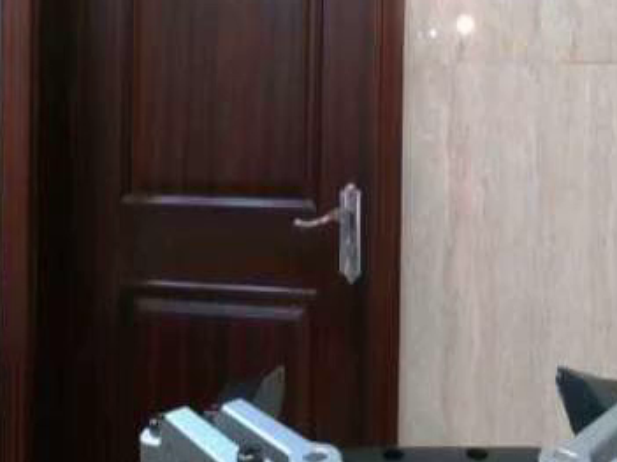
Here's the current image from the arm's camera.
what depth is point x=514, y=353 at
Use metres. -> 1.002 m
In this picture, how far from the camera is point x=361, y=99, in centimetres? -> 116.4 cm
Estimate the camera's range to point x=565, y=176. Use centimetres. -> 97.1 cm
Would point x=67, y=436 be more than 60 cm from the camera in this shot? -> yes
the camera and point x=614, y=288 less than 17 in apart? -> no
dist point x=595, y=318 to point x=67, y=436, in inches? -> 44.2 in
